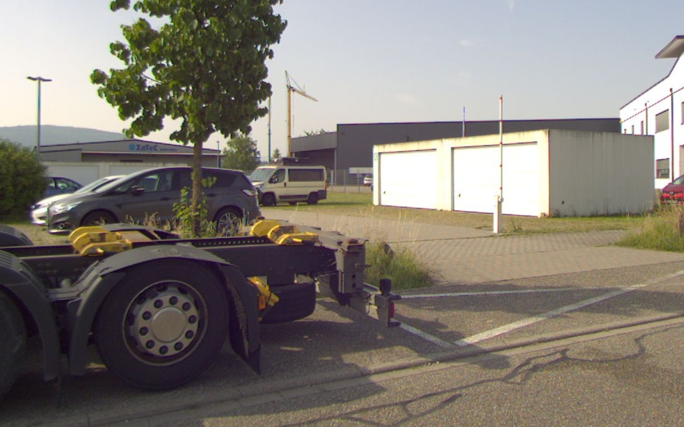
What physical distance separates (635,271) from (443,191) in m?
17.0

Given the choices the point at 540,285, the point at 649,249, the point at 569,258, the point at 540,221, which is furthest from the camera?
the point at 540,221

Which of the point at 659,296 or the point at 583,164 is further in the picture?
the point at 583,164

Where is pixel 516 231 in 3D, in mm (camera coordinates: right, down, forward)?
(4291, 410, 14749)

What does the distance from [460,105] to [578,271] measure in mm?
43214

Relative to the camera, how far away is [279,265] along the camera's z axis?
5621 mm

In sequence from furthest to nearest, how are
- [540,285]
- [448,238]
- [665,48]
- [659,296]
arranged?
[665,48] > [448,238] > [540,285] > [659,296]

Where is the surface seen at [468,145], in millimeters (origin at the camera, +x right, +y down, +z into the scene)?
(5245, -2712, 24791)

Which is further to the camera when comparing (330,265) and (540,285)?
(540,285)

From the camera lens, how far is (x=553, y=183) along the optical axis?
2134 cm

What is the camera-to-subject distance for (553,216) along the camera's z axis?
62.4 ft

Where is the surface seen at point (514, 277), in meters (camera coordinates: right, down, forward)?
(2.50, 0.88, 8.73)

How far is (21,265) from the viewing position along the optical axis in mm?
4691

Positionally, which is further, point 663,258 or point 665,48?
point 665,48

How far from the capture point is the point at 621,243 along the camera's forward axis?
41.3ft

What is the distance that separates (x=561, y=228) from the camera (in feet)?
50.1

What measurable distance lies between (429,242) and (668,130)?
4184 centimetres

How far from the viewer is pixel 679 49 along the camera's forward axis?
4201 cm

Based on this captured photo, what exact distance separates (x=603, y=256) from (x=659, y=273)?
1566 mm

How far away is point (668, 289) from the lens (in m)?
8.03

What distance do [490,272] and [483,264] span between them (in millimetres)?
770

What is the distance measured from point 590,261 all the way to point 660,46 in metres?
42.3

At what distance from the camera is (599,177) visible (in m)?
22.4
